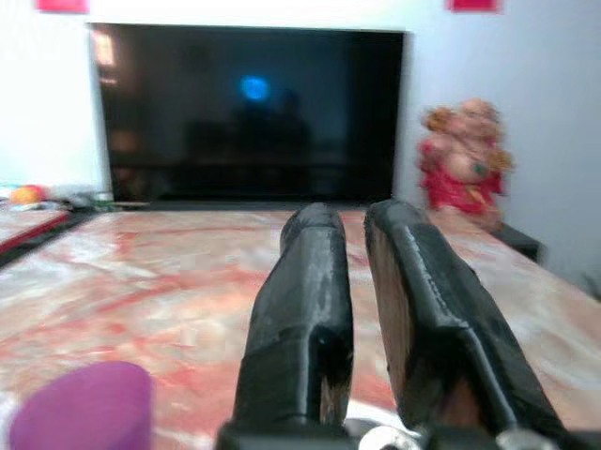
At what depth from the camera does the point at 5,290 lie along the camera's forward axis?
20.38 inches

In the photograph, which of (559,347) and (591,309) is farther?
(591,309)

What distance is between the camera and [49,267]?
588 millimetres

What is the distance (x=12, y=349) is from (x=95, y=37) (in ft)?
3.757

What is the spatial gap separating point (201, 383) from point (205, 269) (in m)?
0.262

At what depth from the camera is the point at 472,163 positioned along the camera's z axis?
1253mm

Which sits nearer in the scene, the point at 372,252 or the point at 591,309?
the point at 372,252

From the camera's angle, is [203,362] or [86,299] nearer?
[203,362]

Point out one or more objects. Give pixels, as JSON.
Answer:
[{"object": "cup", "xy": [85, 408]}]

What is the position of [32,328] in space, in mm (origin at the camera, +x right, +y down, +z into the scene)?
(-305, 121, 428)

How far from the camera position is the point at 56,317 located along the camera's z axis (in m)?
0.452

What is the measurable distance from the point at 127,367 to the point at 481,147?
1307 millimetres

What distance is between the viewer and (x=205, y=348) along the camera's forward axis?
397mm

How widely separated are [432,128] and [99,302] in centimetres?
117.9

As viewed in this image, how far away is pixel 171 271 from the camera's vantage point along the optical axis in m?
0.581

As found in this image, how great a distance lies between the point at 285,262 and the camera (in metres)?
0.072

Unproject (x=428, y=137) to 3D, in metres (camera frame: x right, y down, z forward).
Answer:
(0.454, -0.300, 1.304)

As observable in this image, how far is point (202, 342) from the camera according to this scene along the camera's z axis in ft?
1.332
